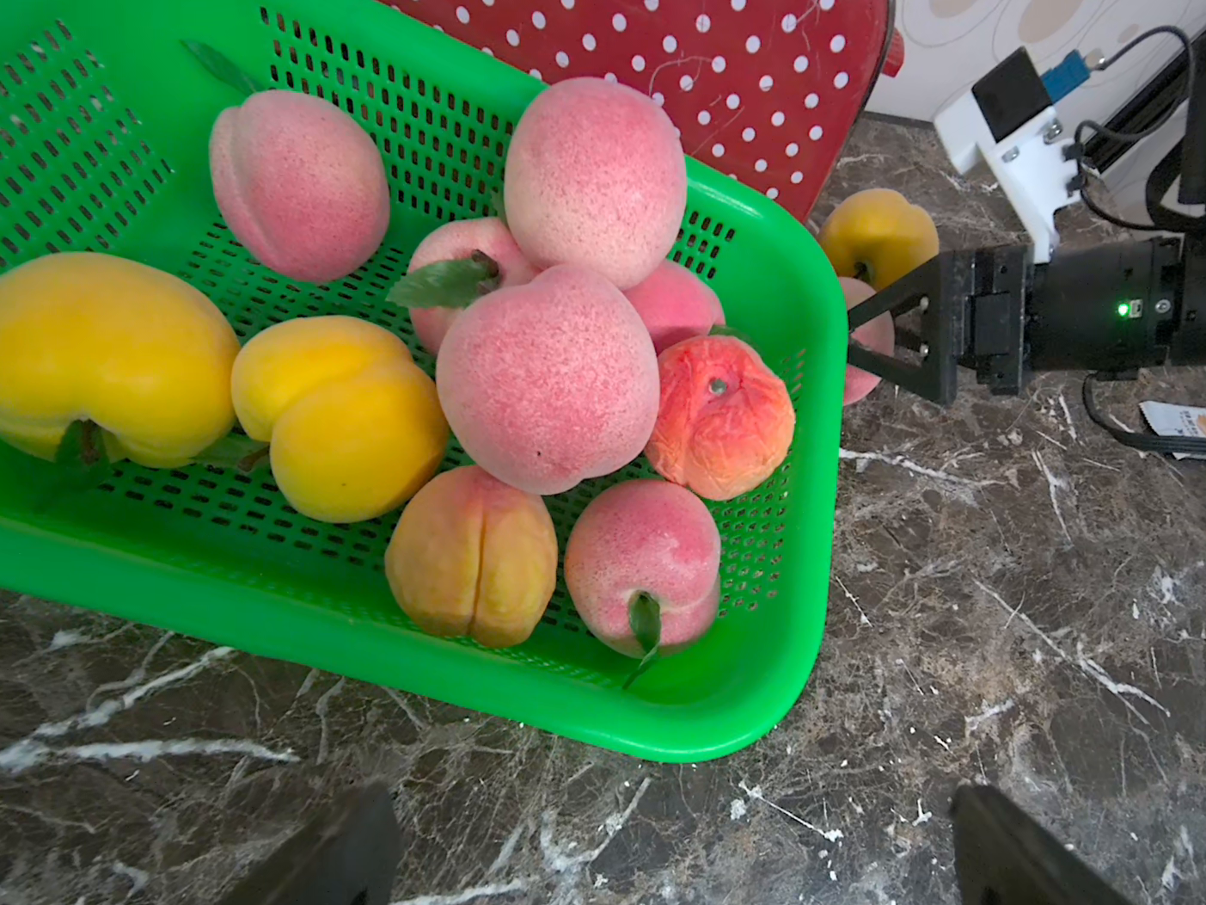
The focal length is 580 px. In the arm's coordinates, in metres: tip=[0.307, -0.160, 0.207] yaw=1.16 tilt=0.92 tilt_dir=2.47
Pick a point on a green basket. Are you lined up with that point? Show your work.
Green basket: at (36, 108)
Spot straight below the gripper: (531, 776)
Error right in the picture ≈ -0.225 m
Error up in the picture ≈ 0.234 m
Picture right, in the arm's axes = (cos(yaw), sin(yaw)) = (cos(1.16), sin(1.16)) = (0.399, 0.917)
Picture up, in the arm's axes = (-sin(yaw), cos(yaw)) = (-0.917, 0.399)
Move = error right × picture right + error up × picture up = -0.225 × (0.399, 0.917) + 0.234 × (-0.917, 0.399) = (-0.304, -0.113) m
Goal = tip + move = (0.307, -0.160) + (-0.304, -0.113) = (0.003, -0.273) m
Distance to move = √((-0.304)² + (-0.113)²) = 0.324 m
Lined up (within 0.02 m)? 0.324 ≥ 0.02, so no
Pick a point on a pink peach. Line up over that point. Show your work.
Pink peach: at (300, 183)
Spot straight below the gripper: (531, 776)
Error right in the picture ≈ -0.129 m
Error up in the picture ≈ 0.227 m
Picture right, in the arm's axes = (cos(yaw), sin(yaw)) = (cos(1.16), sin(1.16)) = (0.399, 0.917)
Picture up, in the arm's axes = (-sin(yaw), cos(yaw)) = (-0.917, 0.399)
Move = error right × picture right + error up × picture up = -0.129 × (0.399, 0.917) + 0.227 × (-0.917, 0.399) = (-0.260, -0.028) m
Goal = tip + move = (0.307, -0.160) + (-0.260, -0.028) = (0.047, -0.188) m
Distance to move = √((-0.260)² + (-0.028)²) = 0.262 m
Already lined up (within 0.02 m)? 0.262 ≥ 0.02, so no
